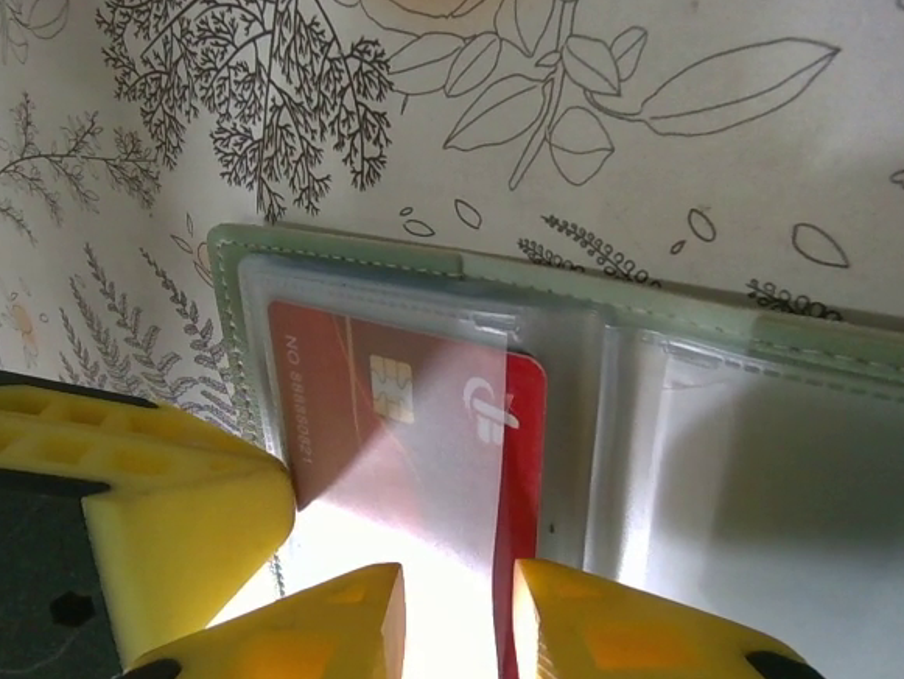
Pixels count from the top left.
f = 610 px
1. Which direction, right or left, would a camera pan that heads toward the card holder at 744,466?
Right.
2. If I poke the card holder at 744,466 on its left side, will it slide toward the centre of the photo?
No.
